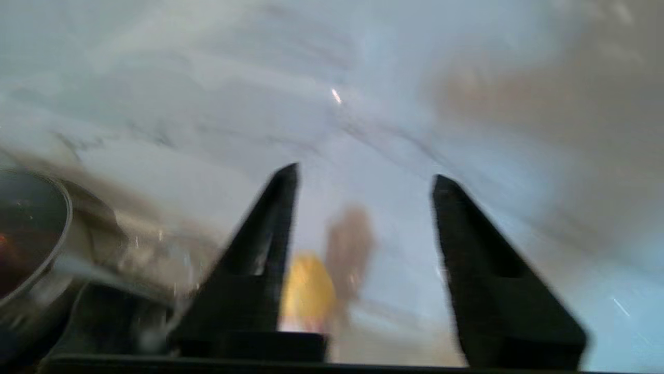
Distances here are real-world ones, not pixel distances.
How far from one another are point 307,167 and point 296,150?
23mm

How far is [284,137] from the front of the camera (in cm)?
35.4

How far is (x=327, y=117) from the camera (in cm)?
32.3

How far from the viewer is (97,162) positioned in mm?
464

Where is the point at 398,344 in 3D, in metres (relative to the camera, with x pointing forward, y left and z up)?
(0.483, -0.094, -0.219)

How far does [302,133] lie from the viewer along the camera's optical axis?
1.128 feet

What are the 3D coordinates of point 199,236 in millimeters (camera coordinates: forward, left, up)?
(482, 192, -63)

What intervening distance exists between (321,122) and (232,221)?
20.5cm

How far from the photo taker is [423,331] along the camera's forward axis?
0.489 metres

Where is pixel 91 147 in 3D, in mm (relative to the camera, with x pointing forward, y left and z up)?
(456, 330, 61)

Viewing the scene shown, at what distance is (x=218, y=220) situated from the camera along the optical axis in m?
0.460

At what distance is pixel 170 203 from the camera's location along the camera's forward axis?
464mm

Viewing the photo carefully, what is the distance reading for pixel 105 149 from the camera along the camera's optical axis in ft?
1.479

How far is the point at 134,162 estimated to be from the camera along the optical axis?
0.445 metres
